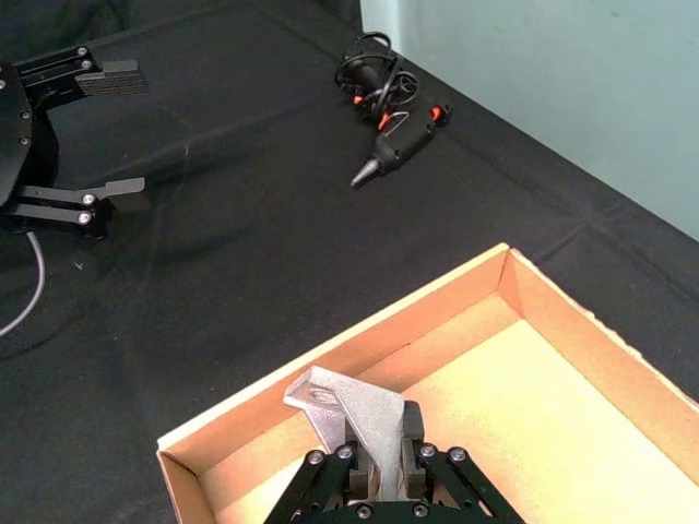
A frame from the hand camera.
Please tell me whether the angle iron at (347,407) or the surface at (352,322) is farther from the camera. That would be the surface at (352,322).
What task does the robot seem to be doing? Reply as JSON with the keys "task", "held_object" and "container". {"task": "picking up an object from or placing it into a container", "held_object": "silver angled metal-looking piece", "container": "open cardboard box"}
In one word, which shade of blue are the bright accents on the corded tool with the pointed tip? Orange
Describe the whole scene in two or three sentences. A black gripper at the bottom edge holds a silver angled piece over an open cardboard box on a surface covered in black cloth. A black corded tool with a pointed tip and orange accents lies near a pale blue-green panel at the top. Another black gripper with a grey cable reaches in from the left.
